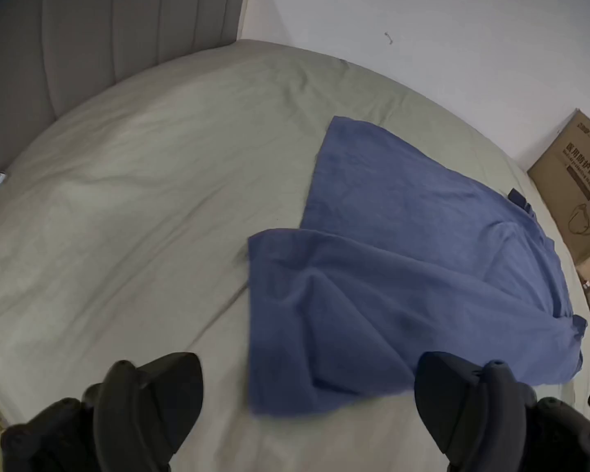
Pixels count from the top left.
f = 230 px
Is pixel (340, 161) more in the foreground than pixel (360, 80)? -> Yes
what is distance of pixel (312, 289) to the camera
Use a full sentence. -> Seen from the camera, pixel (312, 289) lies at a depth of 16.6 centimetres.
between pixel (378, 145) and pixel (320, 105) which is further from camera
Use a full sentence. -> Between pixel (378, 145) and pixel (320, 105), the one lying at greater depth is pixel (320, 105).
